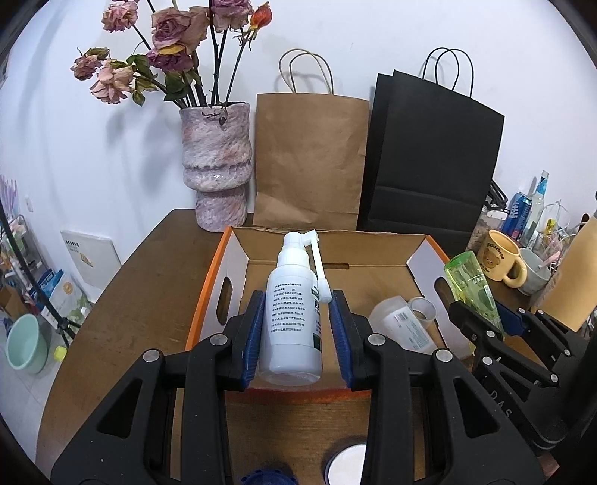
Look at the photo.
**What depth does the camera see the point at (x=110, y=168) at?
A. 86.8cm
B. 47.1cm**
B.

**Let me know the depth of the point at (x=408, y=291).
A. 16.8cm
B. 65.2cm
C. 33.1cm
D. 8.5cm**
C.

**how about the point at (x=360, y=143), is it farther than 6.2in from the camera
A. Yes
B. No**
A.

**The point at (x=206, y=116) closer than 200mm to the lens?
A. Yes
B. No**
B.

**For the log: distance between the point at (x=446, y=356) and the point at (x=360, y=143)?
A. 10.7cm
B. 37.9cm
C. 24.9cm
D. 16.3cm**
B.

